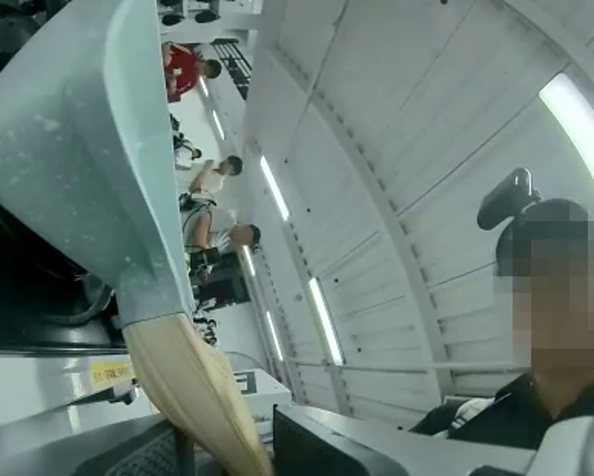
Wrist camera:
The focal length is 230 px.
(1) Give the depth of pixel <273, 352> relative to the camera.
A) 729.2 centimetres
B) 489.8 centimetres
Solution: B)
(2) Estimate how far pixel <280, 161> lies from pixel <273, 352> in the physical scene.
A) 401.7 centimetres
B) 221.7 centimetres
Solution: A)
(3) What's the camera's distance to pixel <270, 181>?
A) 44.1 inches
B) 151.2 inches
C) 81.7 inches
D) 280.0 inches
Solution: B)
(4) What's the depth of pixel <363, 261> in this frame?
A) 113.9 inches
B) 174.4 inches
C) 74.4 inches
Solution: A)
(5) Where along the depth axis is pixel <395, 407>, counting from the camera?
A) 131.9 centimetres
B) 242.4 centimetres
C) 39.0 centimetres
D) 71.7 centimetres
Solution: B)
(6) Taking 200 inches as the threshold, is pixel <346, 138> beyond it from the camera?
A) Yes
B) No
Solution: B)
